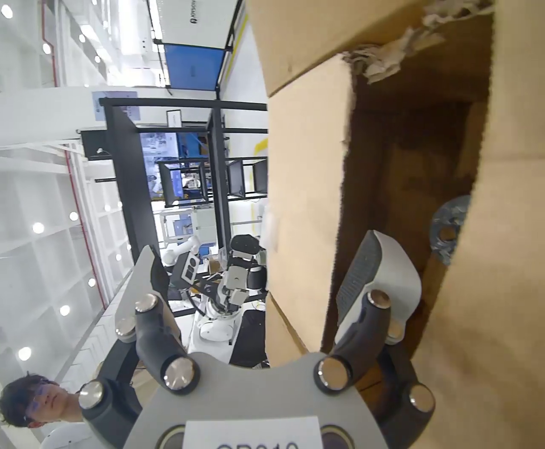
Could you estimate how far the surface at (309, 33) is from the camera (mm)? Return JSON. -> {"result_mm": 106}
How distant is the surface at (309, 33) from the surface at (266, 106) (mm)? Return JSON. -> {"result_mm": 724}
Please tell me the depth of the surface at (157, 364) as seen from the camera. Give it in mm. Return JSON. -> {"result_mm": 62}
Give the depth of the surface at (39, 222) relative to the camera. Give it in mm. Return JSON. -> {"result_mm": 3889}
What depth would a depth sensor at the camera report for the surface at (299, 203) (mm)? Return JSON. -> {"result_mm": 162}
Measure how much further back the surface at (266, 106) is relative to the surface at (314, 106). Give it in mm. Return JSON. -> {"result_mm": 626}
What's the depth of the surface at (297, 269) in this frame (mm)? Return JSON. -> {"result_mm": 182}
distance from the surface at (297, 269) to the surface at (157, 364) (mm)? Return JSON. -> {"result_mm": 135}
